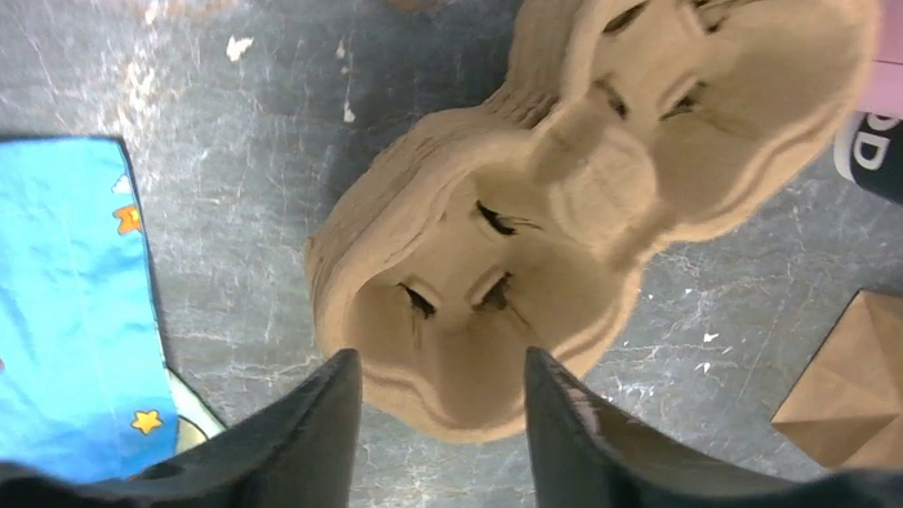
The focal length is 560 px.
The camera is separated from the blue patterned cloth at pixel [8, 313] by 8.7 in.
The horizontal offset in the image from the tool tip to the blue patterned cloth at pixel [8, 313] is 6.8 in left.
